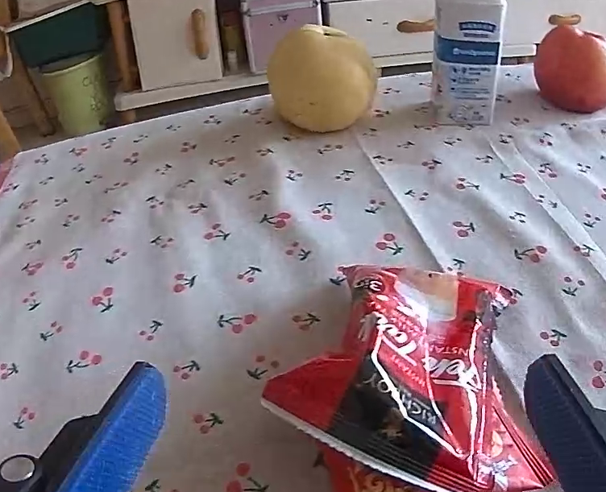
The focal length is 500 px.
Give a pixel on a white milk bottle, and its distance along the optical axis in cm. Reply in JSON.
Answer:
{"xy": [466, 34], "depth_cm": 30.8}

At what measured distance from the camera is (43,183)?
35.7 cm

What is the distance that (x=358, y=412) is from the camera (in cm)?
14.8

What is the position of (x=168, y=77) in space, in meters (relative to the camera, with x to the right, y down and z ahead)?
(-0.393, -0.480, 1.334)

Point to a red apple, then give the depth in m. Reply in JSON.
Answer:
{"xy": [576, 69], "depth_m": 0.337}

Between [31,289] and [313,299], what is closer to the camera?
[313,299]

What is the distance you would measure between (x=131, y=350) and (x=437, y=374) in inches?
5.52

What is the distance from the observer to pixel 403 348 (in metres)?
0.168

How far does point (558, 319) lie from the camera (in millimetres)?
208

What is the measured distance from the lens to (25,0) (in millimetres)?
1192

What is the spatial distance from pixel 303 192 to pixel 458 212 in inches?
3.74

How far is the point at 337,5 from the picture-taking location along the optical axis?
1260 mm

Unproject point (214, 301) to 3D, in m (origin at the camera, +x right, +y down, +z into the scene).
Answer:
(-0.044, 0.027, 0.242)

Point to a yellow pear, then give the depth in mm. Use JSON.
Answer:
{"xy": [322, 85], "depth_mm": 327}

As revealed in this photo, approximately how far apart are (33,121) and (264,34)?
0.869 meters

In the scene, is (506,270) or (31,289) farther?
(31,289)

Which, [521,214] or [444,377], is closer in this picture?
[444,377]

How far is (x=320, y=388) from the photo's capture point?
0.508ft

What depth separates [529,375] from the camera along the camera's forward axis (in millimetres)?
106

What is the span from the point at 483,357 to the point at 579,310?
0.228 ft
